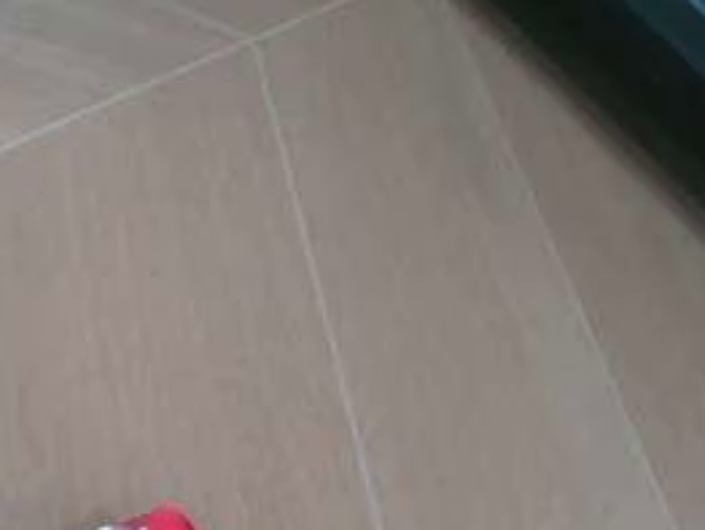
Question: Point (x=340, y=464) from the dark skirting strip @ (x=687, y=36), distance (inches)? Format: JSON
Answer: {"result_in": 12.4}

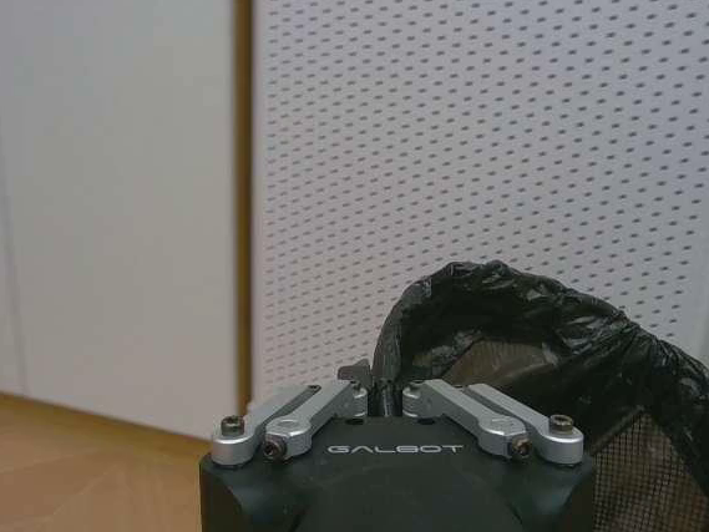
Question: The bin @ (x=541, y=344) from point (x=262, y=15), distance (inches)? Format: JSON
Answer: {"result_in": 22.8}

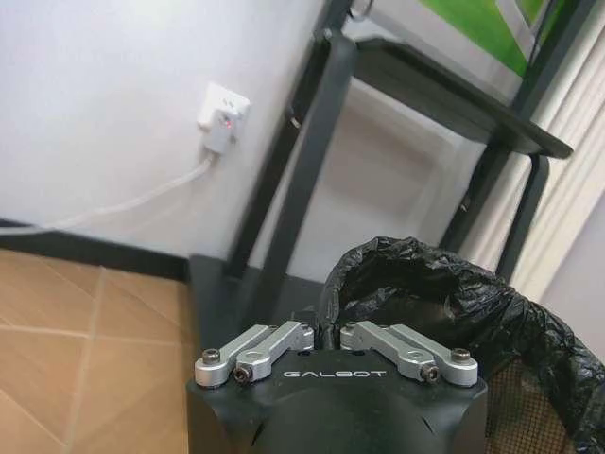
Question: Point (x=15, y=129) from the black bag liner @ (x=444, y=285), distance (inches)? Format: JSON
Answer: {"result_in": 29.5}

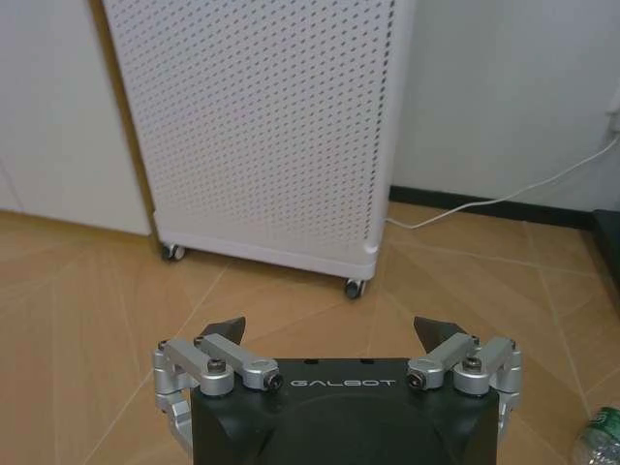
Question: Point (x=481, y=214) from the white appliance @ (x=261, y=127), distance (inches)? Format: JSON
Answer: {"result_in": 32.4}

